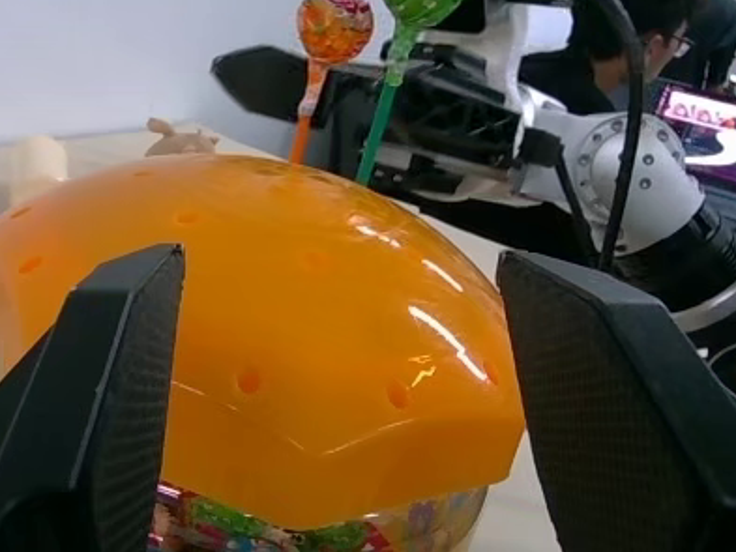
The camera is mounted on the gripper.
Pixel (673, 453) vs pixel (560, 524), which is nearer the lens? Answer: pixel (673, 453)
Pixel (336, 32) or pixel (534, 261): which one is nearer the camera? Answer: pixel (534, 261)
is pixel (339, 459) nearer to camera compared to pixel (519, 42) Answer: yes
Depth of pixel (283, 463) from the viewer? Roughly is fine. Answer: approx. 0.12 m
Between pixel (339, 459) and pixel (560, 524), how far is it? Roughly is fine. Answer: approx. 0.05 m
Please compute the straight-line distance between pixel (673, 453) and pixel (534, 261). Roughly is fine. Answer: approx. 0.04 m
